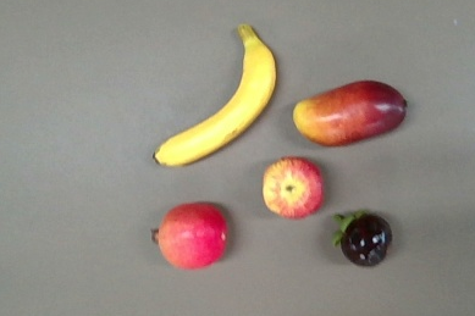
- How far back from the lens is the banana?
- 541mm.
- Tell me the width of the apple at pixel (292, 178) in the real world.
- 64mm.
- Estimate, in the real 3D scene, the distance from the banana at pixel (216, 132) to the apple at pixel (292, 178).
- 105mm.
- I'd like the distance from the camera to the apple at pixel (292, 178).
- 509mm.
